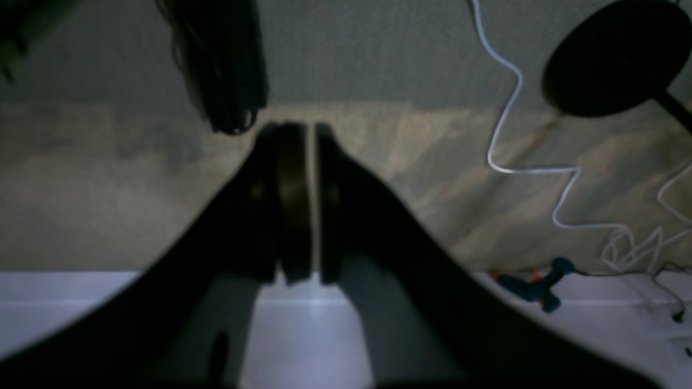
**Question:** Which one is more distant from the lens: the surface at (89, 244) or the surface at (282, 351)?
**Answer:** The surface at (282, 351)

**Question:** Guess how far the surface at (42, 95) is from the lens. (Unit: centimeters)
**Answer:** About 61.4cm

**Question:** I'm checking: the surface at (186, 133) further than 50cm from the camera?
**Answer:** Yes

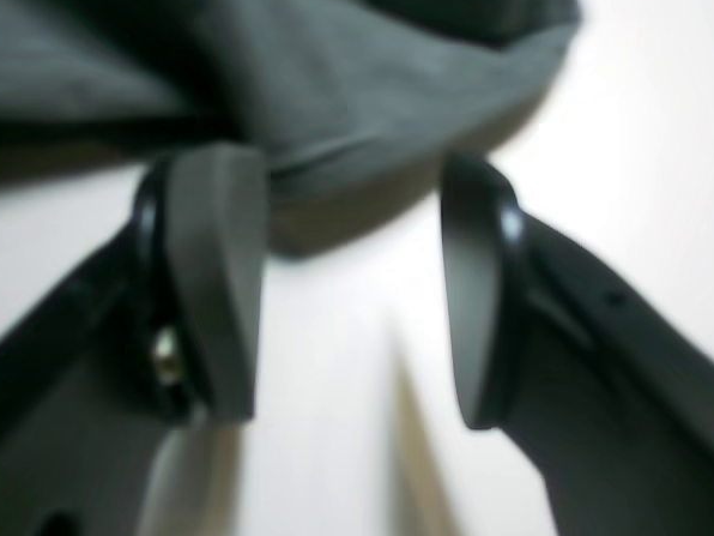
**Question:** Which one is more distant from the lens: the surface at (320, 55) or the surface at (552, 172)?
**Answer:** The surface at (552, 172)

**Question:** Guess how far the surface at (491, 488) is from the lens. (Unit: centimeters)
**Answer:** About 14.5cm

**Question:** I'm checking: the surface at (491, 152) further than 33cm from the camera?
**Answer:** No

